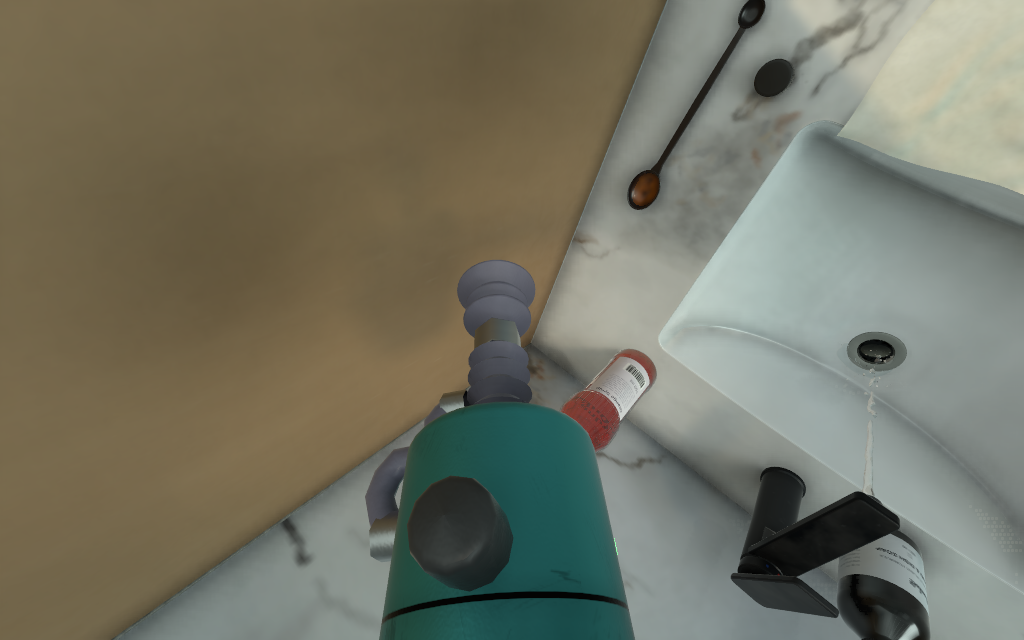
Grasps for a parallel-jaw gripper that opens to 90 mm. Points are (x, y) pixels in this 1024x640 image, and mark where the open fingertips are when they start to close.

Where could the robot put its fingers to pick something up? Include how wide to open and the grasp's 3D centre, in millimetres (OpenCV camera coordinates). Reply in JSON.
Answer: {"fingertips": [[760, 108], [792, 44]], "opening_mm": 54, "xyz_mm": [260, -239, 383]}

